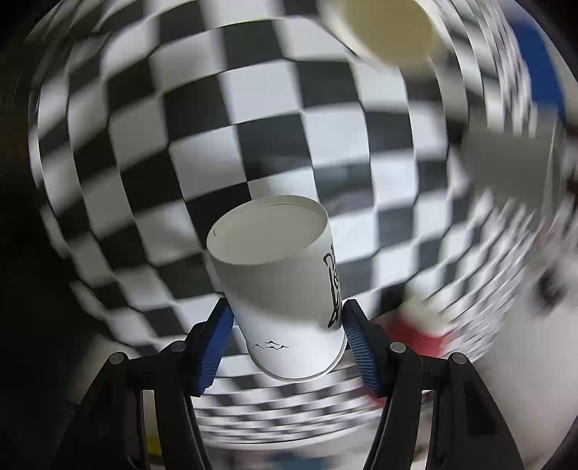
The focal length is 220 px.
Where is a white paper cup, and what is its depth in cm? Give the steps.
Location: (288, 330)
Endpoints: (227, 299), (338, 280)
Size in the image = sqrt((338 - 227)^2 + (299 - 280)^2) = 113 px
Real size ≈ 5.0 cm
Depth = focal length * real size / size in the image = 220 * 5.0 / 113 = 9.7 cm
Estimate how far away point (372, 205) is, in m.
0.15
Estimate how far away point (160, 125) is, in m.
0.11
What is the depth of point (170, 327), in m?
0.17
